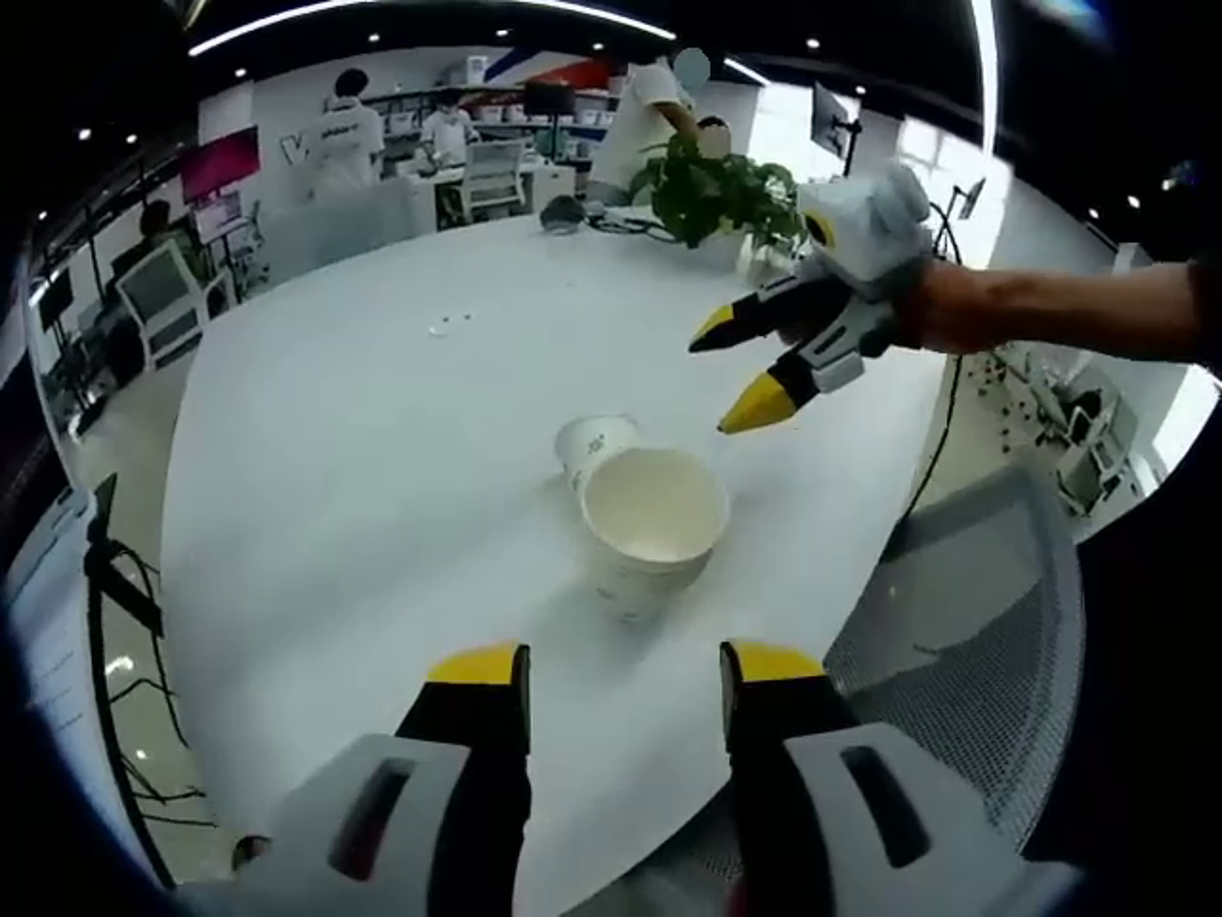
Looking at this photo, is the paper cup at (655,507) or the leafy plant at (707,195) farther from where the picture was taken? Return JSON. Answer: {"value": "leafy plant"}
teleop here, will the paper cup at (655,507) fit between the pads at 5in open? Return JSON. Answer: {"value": true}
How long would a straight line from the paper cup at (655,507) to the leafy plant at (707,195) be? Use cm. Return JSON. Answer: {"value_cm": 69.2}
